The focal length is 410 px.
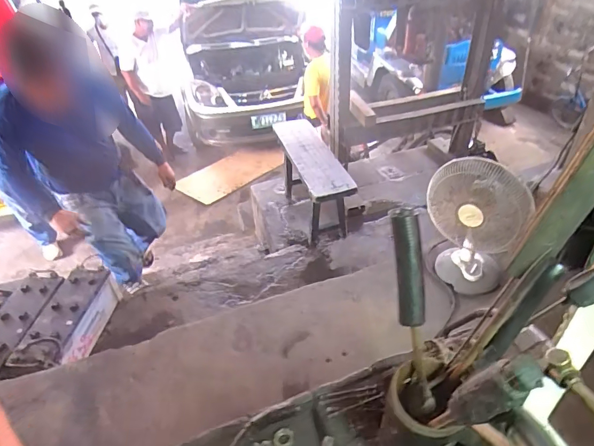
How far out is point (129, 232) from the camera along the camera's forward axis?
2109mm

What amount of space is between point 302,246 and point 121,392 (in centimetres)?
118.2

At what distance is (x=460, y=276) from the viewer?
185.2cm

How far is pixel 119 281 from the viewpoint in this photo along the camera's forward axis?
234.3 cm

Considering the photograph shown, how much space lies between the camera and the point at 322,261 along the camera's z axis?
228.0 centimetres

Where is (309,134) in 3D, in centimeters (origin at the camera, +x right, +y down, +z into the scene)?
(7.5, -51.1, 238.2)

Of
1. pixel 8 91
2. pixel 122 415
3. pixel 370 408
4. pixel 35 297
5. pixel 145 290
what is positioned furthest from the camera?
pixel 145 290

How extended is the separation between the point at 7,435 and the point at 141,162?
7.930 feet

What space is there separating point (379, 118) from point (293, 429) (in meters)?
2.238

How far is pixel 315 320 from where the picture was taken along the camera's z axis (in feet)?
5.678

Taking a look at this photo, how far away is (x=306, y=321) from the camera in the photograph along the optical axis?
5.649 ft

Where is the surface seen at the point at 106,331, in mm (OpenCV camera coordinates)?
(-890, 512, 2034)

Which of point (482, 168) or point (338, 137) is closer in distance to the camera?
point (482, 168)

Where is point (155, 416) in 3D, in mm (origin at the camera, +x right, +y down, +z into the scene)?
(-487, 675, 1489)

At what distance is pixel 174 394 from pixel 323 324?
23.97 inches

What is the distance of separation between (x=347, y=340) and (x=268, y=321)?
0.341m

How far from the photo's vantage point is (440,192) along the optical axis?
5.506ft

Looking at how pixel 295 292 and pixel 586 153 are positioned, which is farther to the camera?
pixel 295 292

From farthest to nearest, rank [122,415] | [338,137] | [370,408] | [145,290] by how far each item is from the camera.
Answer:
[338,137] > [145,290] > [122,415] > [370,408]

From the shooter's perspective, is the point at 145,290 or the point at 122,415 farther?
the point at 145,290

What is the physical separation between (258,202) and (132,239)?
0.925m

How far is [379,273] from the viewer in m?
1.893

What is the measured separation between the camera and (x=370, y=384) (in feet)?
1.943
